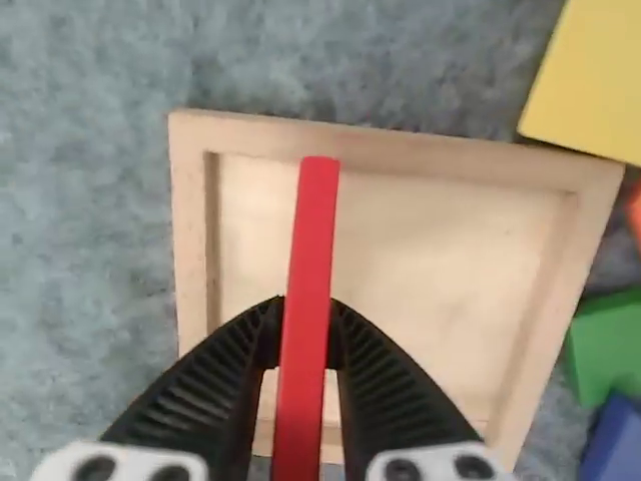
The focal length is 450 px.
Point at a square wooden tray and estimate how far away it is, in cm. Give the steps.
Position in the image: (191, 221)
Edges: (171, 180), (570, 319)
Size in pixels = √((570 - 171)² + (319 - 180)²) = 423 px
True size ≈ 12.7 cm
Distance = focal length · true size / size in pixels = 450 · 12.7 / 423 = 13.5 cm
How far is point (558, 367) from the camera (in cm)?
15.8
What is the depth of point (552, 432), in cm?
17.0
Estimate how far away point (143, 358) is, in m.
0.173
